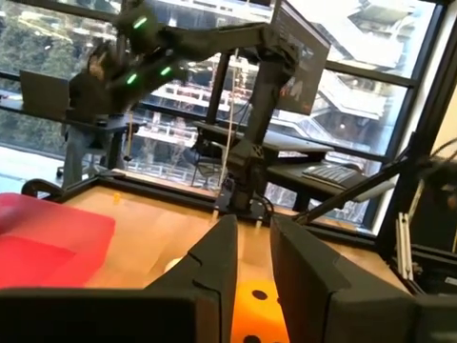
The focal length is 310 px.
Aligning the TCP with the small translucent orange die requires a shift to the right.
For pointing at the small translucent orange die, the required shift in the wrist image is down.
Along the tool axis, the small translucent orange die sits beyond the tool tip by one hundred forty-four millimetres.
